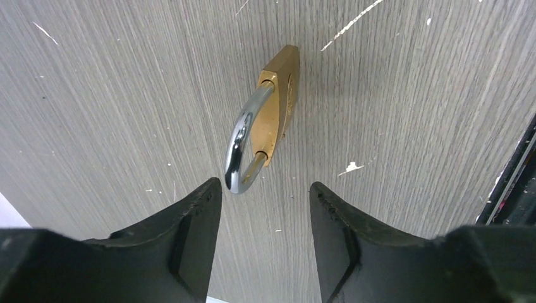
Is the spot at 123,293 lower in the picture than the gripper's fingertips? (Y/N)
Y.

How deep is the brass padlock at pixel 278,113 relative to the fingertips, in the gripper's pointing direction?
35 mm.

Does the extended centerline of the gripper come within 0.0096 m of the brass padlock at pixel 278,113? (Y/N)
N.

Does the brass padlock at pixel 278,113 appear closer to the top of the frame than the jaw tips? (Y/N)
Y.

